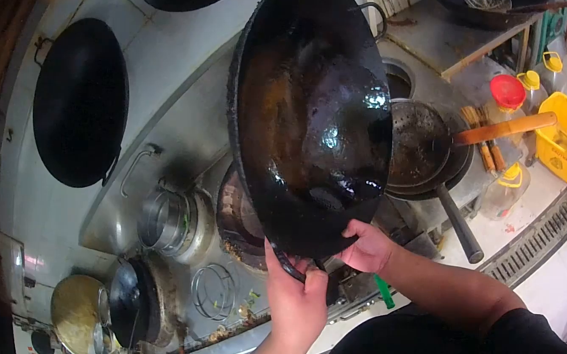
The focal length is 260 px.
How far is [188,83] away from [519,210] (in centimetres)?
174.8

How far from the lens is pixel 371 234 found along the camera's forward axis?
16.72 inches

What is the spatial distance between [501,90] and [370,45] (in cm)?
85.4

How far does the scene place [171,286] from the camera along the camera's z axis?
114.7cm

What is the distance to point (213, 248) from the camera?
106.6 centimetres

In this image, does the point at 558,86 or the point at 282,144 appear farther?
the point at 558,86

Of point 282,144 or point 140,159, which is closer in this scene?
point 282,144

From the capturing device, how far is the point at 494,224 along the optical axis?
1047 mm

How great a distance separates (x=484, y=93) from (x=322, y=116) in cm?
132.4

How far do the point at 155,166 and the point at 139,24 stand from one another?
63.7 cm

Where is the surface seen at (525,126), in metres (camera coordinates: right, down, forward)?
(0.521, -0.115, 0.377)

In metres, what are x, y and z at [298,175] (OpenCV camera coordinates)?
(0.024, -0.003, 0.412)

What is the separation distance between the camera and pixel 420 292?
356 millimetres

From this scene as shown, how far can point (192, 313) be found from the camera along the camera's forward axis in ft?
3.311

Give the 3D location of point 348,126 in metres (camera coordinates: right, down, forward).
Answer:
(0.117, -0.092, 0.456)

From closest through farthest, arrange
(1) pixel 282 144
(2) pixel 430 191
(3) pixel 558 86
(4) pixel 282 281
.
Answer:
(4) pixel 282 281 < (1) pixel 282 144 < (2) pixel 430 191 < (3) pixel 558 86

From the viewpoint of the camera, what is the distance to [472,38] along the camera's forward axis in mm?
698

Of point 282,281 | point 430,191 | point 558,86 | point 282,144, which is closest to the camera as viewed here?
point 282,281

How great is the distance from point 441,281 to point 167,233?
3.318 ft

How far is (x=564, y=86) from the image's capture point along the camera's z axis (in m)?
0.727

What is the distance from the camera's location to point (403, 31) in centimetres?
94.3

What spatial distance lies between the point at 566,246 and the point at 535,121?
1.048 m
